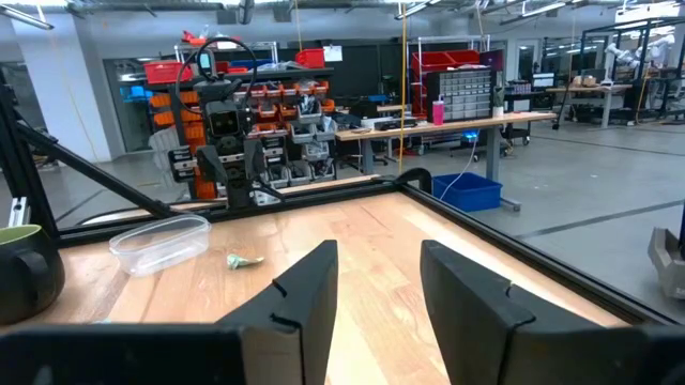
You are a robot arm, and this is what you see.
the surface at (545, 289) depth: 0.41 meters.
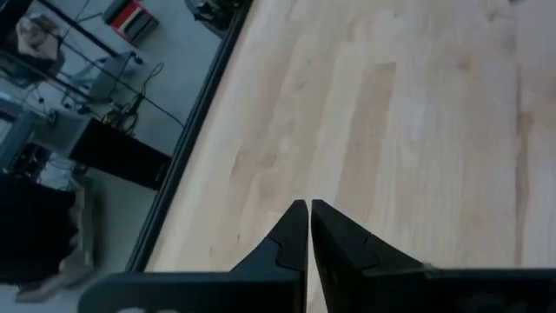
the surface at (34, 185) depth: 1.74 meters.
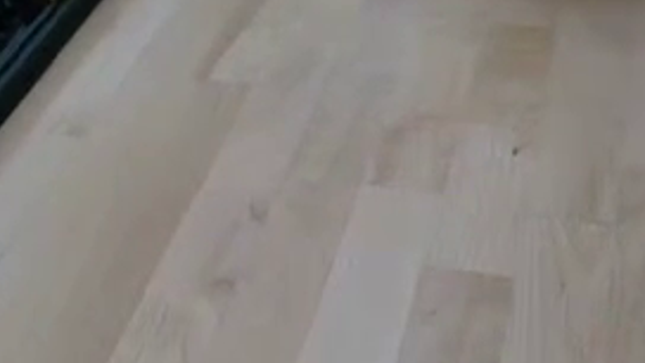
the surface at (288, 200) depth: 0.44 meters.
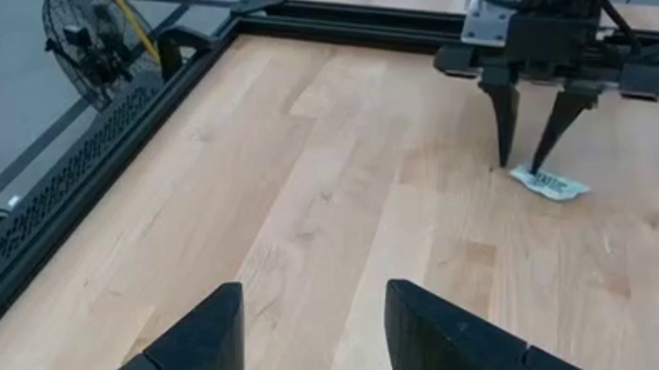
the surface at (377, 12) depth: 0.72 meters.
